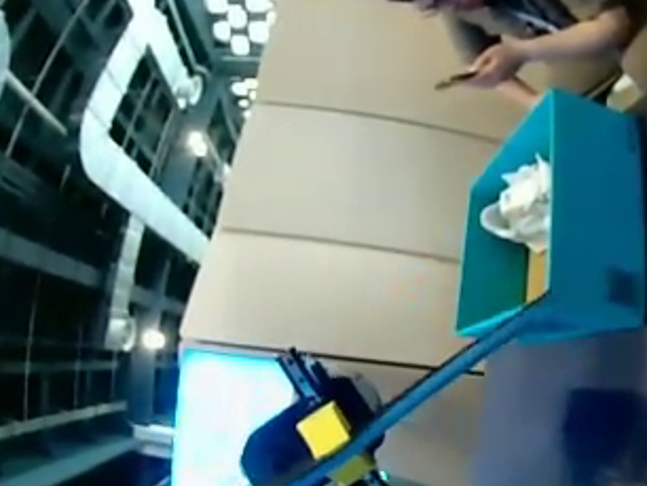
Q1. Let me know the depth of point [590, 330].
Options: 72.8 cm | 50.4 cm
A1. 50.4 cm

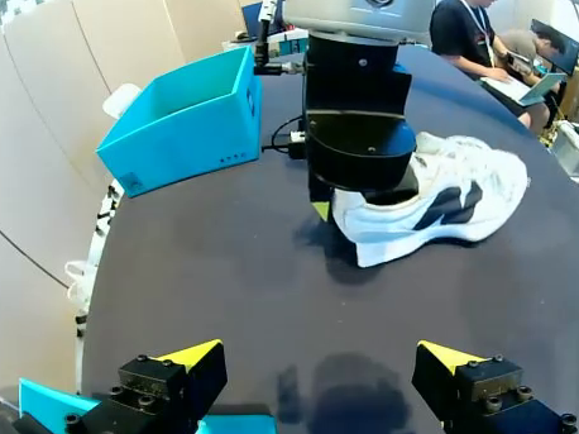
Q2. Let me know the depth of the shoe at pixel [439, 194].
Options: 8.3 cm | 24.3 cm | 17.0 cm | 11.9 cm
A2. 24.3 cm

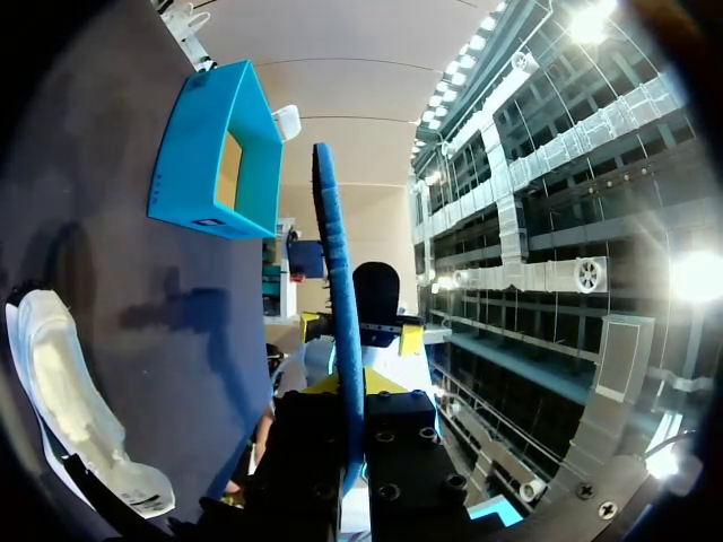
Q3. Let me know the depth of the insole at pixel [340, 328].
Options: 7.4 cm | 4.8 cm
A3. 7.4 cm

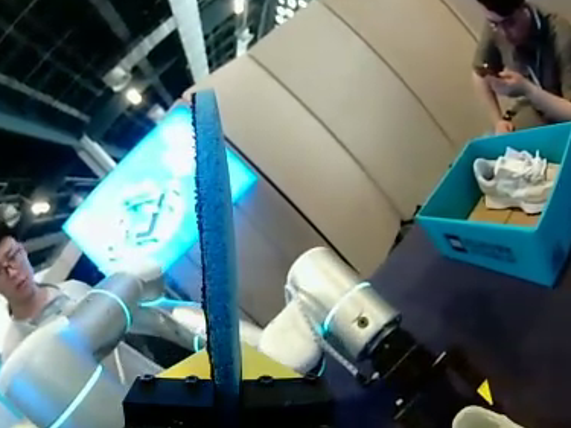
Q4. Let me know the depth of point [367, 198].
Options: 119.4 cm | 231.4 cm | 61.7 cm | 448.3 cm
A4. 231.4 cm

